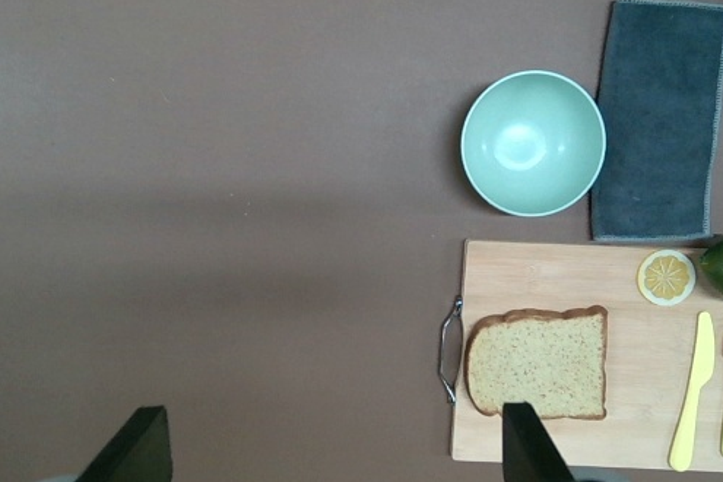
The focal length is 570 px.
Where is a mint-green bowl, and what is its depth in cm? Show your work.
Pixel: (535, 127)
Edge pixels: (533, 70), (533, 215)
Size in pixels = 215 - 70 = 145 px
True size ≈ 13.5 cm
Distance from the camera = focal length * true size / size in pixels = 570 * 13.5 / 145 = 53.1 cm
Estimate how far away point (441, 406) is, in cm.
59.8
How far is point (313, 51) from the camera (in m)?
0.558
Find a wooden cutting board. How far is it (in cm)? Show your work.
Pixel: (509, 276)
Edge pixels: (613, 467), (623, 246)
Size in pixels = sqrt((623 - 613)^2 + (467 - 246)^2) = 221 px
True size ≈ 23.7 cm
Distance from the camera = focal length * true size / size in pixels = 570 * 23.7 / 221 = 61.1 cm
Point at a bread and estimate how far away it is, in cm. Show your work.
Pixel: (538, 357)
Edge pixels: (465, 362), (603, 362)
Size in pixels = 603 - 465 = 138 px
True size ≈ 14.5 cm
Distance from the camera = focal length * true size / size in pixels = 570 * 14.5 / 138 = 59.9 cm
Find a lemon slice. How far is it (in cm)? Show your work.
Pixel: (665, 273)
Edge pixels: (637, 278), (694, 278)
Size in pixels = 694 - 637 = 57 px
True size ≈ 5.8 cm
Distance from the camera = focal length * true size / size in pixels = 570 * 5.8 / 57 = 58.0 cm
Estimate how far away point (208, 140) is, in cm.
56.8
